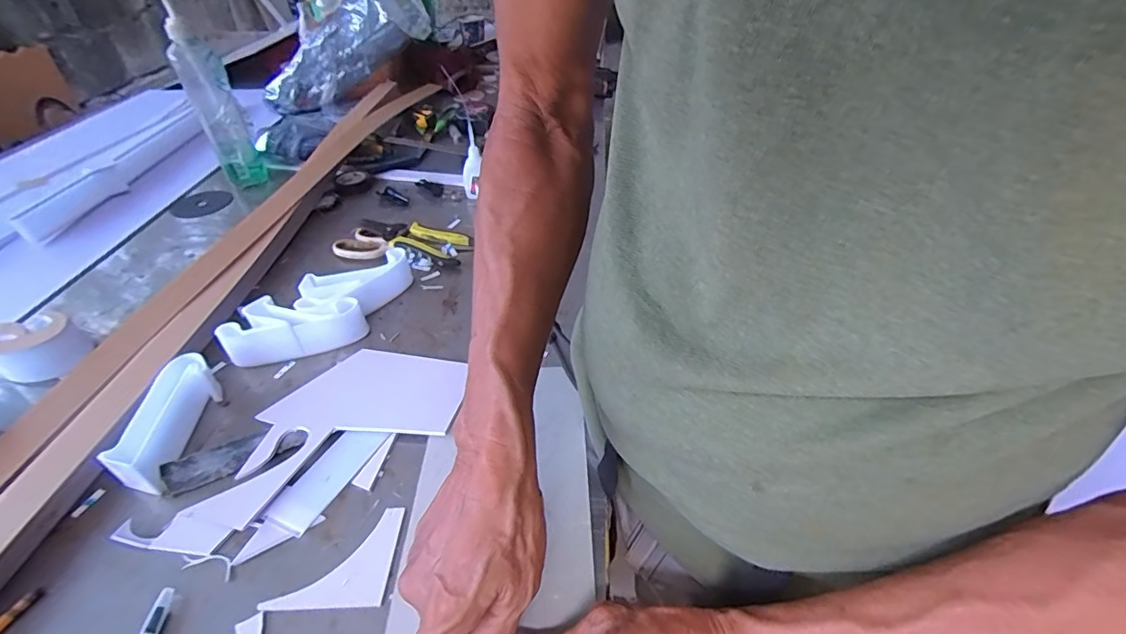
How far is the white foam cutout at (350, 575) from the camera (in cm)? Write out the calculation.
Opposite edges: (262, 611), (403, 507)
True size ~ 12.8 cm
Size in pixels = sqrt((403 - 262)**2 + (611 - 507)**2) = 175 px
Focal length ~ 510 px
Depth = focal length * true size / size in pixels = 510 * 12.8 / 175 = 37.3 cm
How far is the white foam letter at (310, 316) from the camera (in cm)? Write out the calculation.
Opposite edges: (218, 342), (413, 280)
True size ~ 22.8 cm
Size in pixels = sqrt((413 - 218)**2 + (342 - 280)**2) = 205 px
Depth = focal length * true size / size in pixels = 510 * 22.8 / 205 = 56.7 cm
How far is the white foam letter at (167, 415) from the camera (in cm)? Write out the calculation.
Opposite edges: (210, 368), (123, 484)
True size ~ 13.0 cm
Size in pixels = sqrt((210 - 123)**2 + (484 - 368)**2) = 145 px
Depth = focal length * true size / size in pixels = 510 * 13.0 / 145 = 45.7 cm
